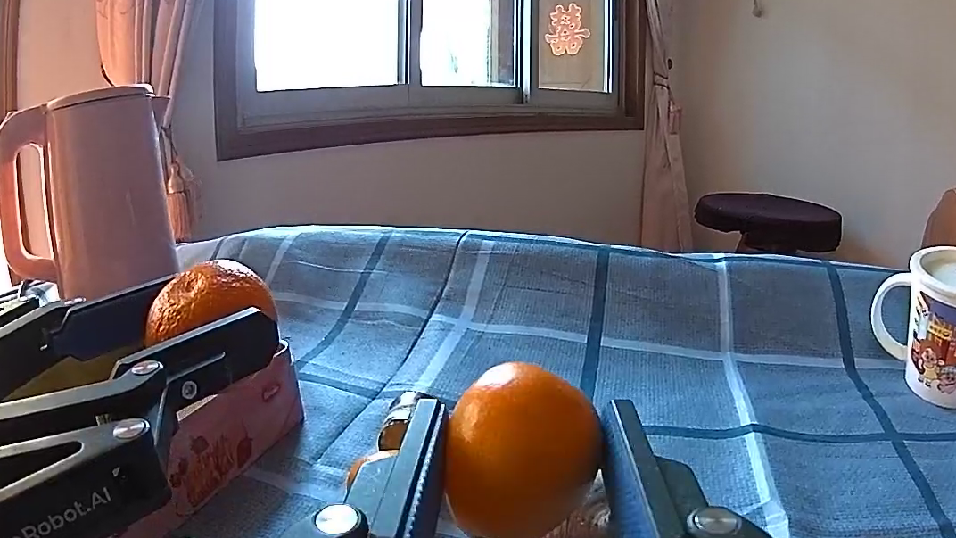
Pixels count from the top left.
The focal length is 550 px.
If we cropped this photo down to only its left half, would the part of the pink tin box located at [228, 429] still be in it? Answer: Yes
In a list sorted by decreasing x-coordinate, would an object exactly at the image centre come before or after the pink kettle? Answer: Before
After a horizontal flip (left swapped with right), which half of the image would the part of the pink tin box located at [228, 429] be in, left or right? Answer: Right
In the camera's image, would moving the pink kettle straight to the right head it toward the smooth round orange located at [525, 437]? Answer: Yes
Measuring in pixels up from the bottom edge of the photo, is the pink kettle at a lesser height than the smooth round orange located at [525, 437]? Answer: No
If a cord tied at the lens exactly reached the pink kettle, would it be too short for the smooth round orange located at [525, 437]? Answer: No
